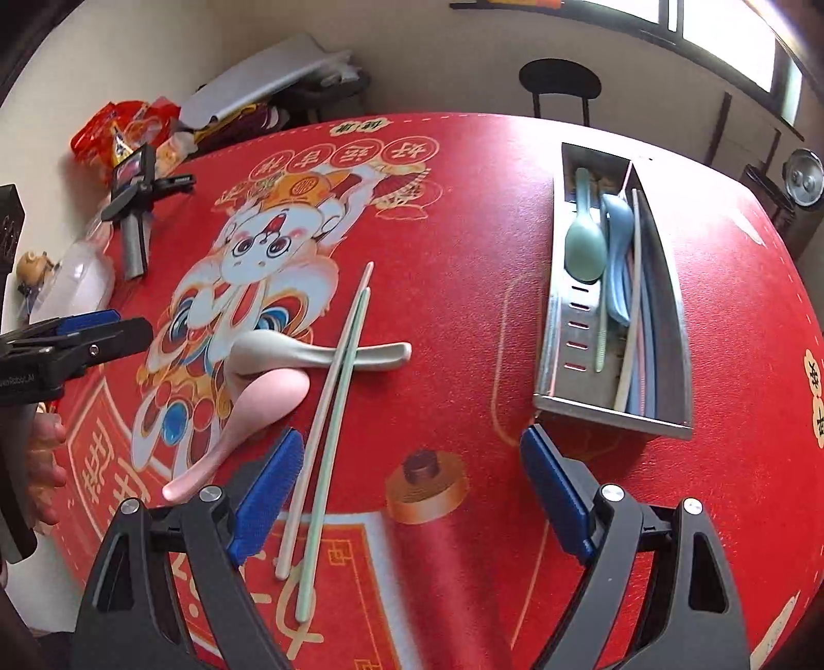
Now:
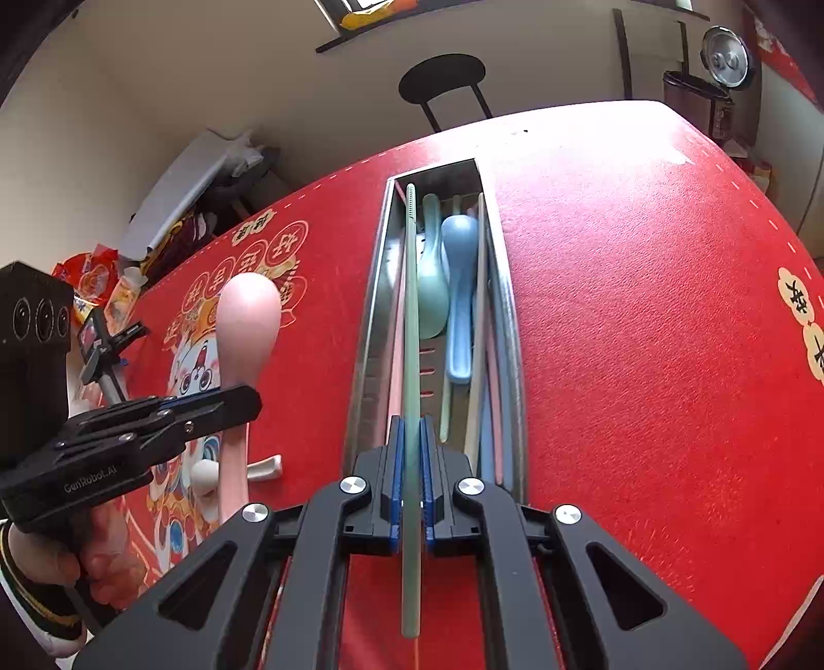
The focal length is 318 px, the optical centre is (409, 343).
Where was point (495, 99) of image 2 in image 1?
[590, 118]
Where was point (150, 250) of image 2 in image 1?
[214, 120]
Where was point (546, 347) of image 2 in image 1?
hidden
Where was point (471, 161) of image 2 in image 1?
[627, 161]
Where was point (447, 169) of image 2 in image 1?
[606, 156]
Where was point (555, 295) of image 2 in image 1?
hidden
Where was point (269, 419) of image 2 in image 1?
[380, 304]
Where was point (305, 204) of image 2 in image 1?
[429, 127]
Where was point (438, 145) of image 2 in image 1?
[575, 134]
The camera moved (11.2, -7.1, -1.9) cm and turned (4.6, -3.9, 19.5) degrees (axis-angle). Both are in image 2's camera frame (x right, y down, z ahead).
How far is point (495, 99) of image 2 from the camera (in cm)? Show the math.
Match in image 1: (590, 118)
Lens distortion: too large to triangulate
Depth ≈ 85.1 cm
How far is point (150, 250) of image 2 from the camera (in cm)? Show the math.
Match in image 1: (214, 120)
Lens distortion: too large to triangulate
Depth ≈ 63.5 cm
